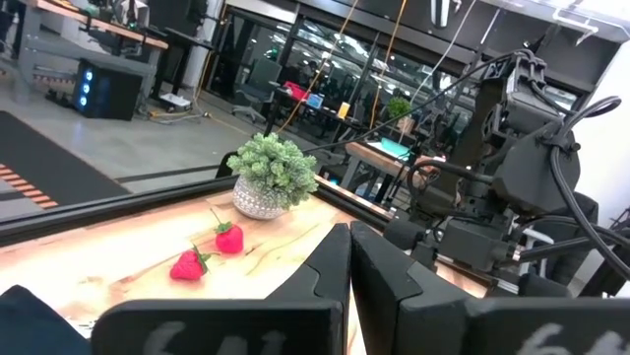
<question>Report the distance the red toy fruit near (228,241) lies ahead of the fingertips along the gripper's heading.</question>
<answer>approximately 27 cm</answer>
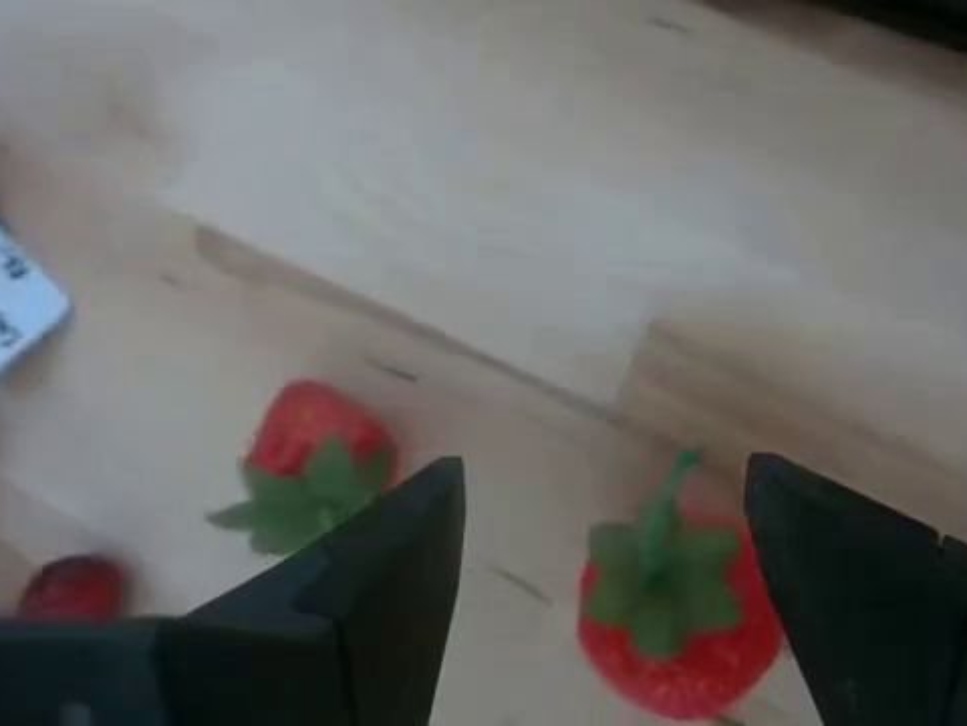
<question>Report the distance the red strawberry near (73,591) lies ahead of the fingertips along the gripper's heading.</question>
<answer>approximately 3 cm</answer>
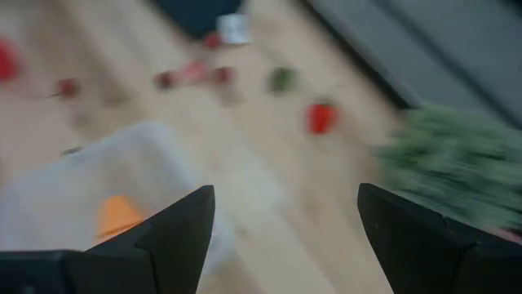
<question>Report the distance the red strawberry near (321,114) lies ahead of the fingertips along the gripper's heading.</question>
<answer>approximately 26 cm</answer>
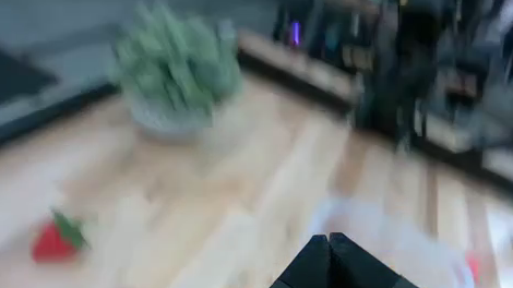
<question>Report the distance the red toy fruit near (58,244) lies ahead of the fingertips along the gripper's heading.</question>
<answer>approximately 15 cm</answer>
